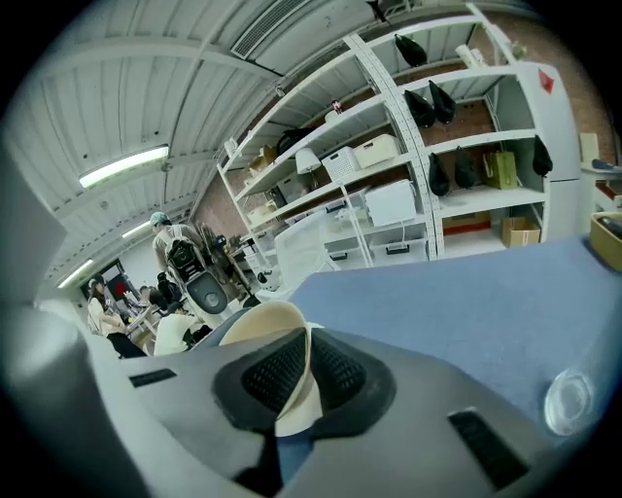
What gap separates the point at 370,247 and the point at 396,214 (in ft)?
1.016

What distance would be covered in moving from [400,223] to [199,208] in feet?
16.037

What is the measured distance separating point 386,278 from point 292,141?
4.201ft

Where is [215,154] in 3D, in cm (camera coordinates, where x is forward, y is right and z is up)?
(223.5, -186.2, 193.8)

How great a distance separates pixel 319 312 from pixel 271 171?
1438 millimetres

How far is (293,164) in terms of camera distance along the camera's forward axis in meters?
1.462

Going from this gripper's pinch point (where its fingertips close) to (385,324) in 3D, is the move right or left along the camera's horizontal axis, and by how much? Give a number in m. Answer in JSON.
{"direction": "right", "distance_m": 0.108}

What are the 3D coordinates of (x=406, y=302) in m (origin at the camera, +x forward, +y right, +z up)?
(0.188, 0.142, -0.073)

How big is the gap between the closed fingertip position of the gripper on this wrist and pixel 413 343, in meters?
0.140

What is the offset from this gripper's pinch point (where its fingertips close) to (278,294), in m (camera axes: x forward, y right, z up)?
(0.737, -0.186, -0.190)

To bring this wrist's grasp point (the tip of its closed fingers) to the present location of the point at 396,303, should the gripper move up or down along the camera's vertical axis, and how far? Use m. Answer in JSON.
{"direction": "down", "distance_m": 0.023}

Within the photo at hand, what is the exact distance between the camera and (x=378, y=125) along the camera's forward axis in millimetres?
1067

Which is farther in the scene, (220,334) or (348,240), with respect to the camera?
(348,240)

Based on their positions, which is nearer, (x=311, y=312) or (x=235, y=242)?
(x=311, y=312)

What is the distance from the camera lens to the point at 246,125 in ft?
5.686

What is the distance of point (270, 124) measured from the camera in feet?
3.611

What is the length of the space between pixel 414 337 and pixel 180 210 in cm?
549.1

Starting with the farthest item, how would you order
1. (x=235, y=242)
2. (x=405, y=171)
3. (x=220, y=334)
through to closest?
(x=235, y=242), (x=405, y=171), (x=220, y=334)

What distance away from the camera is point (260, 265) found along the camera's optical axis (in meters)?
2.308

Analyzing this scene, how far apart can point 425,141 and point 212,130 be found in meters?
2.981

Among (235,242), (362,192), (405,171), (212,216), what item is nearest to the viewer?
(362,192)

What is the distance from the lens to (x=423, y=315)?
15.8cm

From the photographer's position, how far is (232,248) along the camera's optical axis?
2834 millimetres

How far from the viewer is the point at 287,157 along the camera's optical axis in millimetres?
1110

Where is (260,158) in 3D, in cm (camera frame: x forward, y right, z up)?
(125.9, -49.3, 94.4)

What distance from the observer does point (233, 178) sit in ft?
7.828
